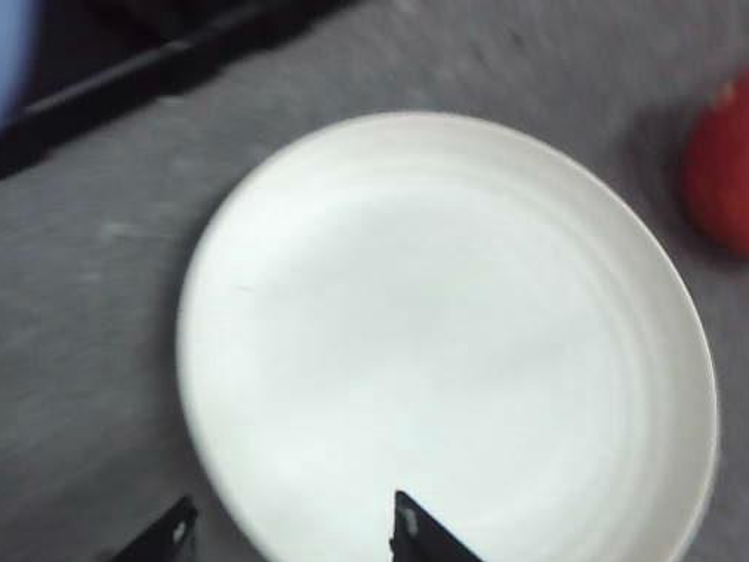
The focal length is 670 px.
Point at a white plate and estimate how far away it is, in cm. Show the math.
Pixel: (428, 311)
Edges: (180, 378), (711, 370)
Size in the image = sqrt((711 - 180)**2 + (378 - 370)**2) = 531 px
Physical size ~ 20.9 cm
Depth = focal length * physical size / size in the image = 670 * 20.9 / 531 = 26.4 cm
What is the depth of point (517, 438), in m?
0.269
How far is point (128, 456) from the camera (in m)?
0.249
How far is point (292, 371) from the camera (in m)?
0.262
